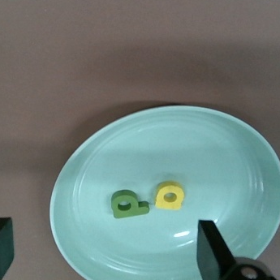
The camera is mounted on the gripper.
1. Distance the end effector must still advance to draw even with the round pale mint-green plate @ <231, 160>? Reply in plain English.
The axial distance from the jaws to the round pale mint-green plate @ <231, 160> is 10.8 centimeters.
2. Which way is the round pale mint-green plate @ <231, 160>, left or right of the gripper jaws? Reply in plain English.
In this image, the round pale mint-green plate @ <231, 160> sits on the gripper's right.
